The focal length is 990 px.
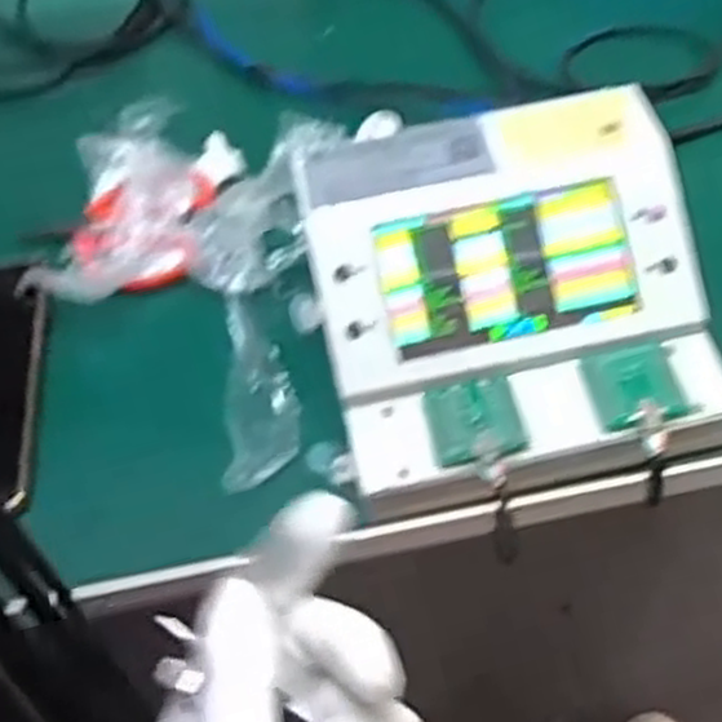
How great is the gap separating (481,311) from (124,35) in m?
0.375

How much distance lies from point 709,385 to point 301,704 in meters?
0.229

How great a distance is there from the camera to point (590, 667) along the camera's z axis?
1.109 metres

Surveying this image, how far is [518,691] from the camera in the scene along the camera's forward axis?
3.626ft

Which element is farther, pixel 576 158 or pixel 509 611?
pixel 509 611

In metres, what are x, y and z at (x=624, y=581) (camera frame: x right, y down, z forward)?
(0.302, 0.253, 1.112)

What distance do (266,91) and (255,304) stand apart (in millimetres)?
181

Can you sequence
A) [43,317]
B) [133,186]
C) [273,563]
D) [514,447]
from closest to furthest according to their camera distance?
[273,563]
[514,447]
[43,317]
[133,186]

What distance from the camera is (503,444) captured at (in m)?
0.419

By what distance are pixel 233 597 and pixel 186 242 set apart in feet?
0.926

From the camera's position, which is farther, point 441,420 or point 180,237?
point 180,237

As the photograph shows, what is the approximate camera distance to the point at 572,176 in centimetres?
45.4

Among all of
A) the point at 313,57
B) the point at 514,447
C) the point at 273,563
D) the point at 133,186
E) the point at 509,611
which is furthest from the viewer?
the point at 509,611

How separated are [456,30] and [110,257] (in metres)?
0.279

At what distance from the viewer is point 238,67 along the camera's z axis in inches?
25.79

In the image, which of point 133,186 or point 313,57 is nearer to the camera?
point 133,186

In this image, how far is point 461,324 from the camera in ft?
1.471

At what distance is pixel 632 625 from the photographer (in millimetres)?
1106

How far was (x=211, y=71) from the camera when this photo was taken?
65.3 centimetres

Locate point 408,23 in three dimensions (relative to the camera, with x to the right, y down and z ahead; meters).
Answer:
(0.033, -0.225, 0.671)

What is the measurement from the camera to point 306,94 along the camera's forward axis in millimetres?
624

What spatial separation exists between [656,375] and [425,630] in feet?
2.441

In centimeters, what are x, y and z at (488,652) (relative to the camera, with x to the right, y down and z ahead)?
(14.7, 33.3, 111.5)
